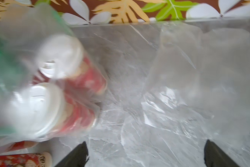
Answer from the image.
(1) How far ahead along the tool axis is the bagged cups at pixel x=55, y=86 from the TCP?
Solution: Something like 14.1 cm.
(2) If you want to line up with the bagged cups at pixel x=55, y=86, is it a left or a right move?
Solution: For the bagged cups at pixel x=55, y=86, it's left.
